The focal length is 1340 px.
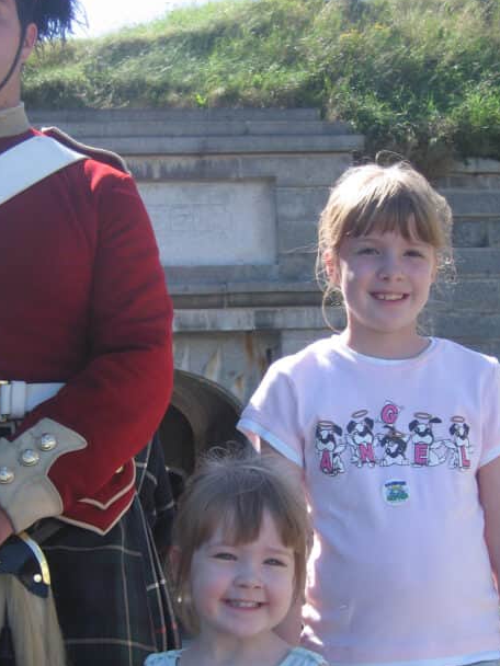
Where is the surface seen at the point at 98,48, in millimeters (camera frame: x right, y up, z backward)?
(-1405, 2628, -12546)

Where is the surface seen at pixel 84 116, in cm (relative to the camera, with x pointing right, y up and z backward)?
(-129, 169, -1056)

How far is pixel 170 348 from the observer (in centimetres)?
212

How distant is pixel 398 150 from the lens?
36.6ft

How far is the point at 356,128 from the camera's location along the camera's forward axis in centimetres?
1118

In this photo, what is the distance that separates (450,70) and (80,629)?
36.0ft

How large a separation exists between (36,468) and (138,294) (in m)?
0.35

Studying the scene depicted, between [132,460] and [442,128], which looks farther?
[442,128]

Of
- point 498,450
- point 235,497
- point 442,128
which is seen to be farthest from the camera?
point 442,128

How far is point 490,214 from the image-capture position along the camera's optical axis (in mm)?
11026

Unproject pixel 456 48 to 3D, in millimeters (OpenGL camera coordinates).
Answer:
(1941, 2667, -12722)

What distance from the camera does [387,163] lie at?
10838 mm

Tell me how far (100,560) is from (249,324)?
7.41 m

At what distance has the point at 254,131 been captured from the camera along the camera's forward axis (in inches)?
397

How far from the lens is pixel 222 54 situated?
41.0 ft

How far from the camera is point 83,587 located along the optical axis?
201 centimetres

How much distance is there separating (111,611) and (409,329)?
74cm

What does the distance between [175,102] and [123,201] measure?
919cm

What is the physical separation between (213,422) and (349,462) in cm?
825

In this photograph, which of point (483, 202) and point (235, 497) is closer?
point (235, 497)

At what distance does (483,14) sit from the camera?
13737 mm

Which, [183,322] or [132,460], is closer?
[132,460]

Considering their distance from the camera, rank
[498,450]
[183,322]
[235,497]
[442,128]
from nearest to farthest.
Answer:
[235,497] < [498,450] < [183,322] < [442,128]
